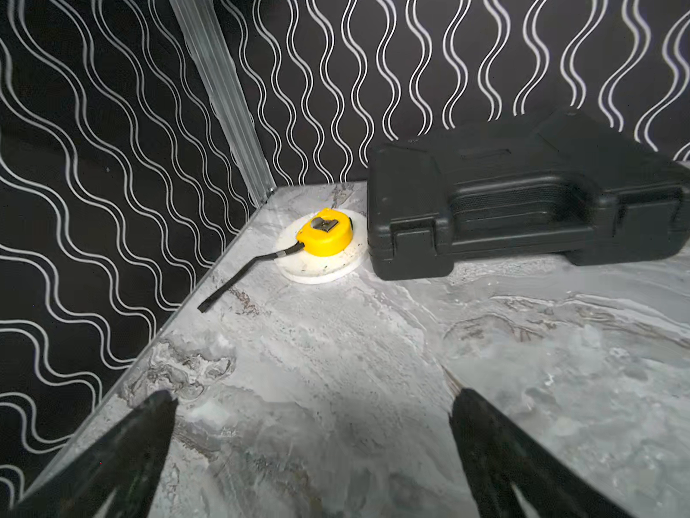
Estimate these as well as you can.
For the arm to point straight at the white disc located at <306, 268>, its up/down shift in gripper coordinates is 7.5 cm down.
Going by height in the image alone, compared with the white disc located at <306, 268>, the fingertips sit lower.
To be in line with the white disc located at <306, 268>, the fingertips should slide 1.0 cm left.
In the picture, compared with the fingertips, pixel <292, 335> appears higher.
